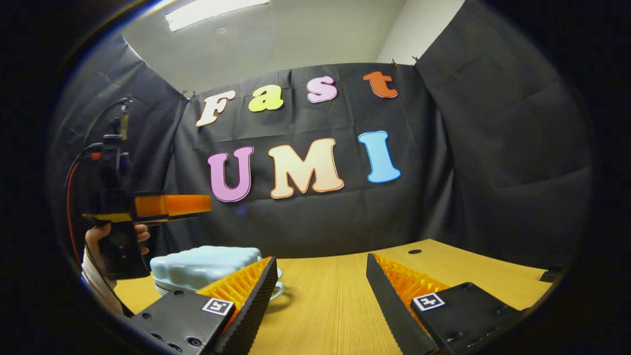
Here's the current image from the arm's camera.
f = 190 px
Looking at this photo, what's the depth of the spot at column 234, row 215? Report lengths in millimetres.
about 845 mm
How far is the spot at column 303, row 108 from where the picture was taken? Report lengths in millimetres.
about 1021 mm
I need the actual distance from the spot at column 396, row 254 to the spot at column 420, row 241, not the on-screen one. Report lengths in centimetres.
about 19.6 cm
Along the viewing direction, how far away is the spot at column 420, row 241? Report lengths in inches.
about 27.4 in
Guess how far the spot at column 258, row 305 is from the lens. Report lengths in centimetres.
about 7.9 cm
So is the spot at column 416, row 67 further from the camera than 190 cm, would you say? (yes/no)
no
